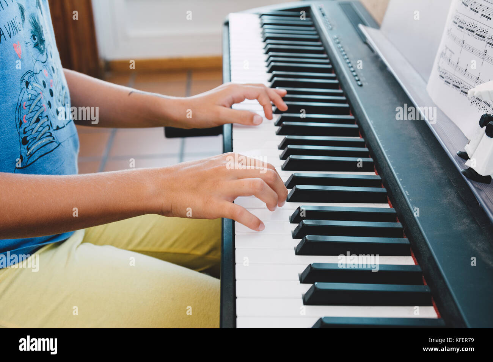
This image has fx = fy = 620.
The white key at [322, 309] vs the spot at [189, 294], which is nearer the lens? the white key at [322, 309]
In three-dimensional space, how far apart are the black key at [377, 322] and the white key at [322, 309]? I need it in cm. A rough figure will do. approximately 4cm
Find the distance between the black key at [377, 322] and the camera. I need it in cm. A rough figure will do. approximately 45cm
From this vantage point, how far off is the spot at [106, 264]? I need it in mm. approximately 591mm
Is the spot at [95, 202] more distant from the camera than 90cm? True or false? false
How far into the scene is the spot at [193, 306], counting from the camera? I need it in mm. approximately 561mm
